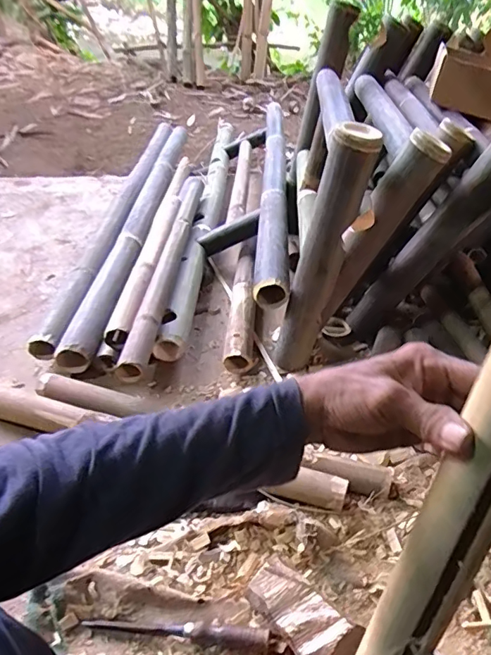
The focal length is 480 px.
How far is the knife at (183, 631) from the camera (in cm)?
61.7
